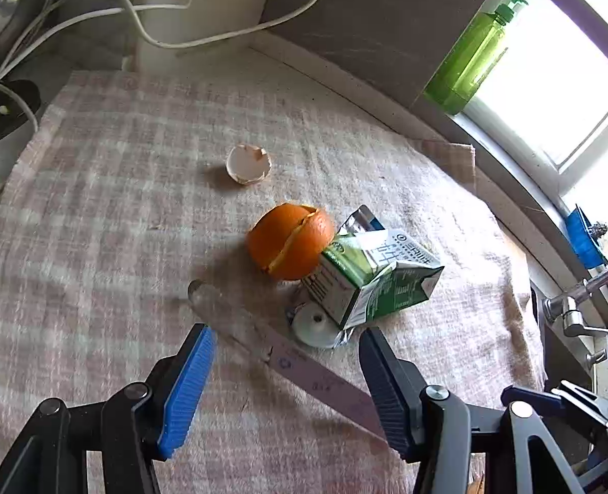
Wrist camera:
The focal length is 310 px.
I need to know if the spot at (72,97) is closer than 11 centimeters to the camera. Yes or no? no
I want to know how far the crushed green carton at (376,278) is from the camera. 21 centimeters
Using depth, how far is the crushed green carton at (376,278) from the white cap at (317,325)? 5 centimeters
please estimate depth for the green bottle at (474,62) 42 centimeters
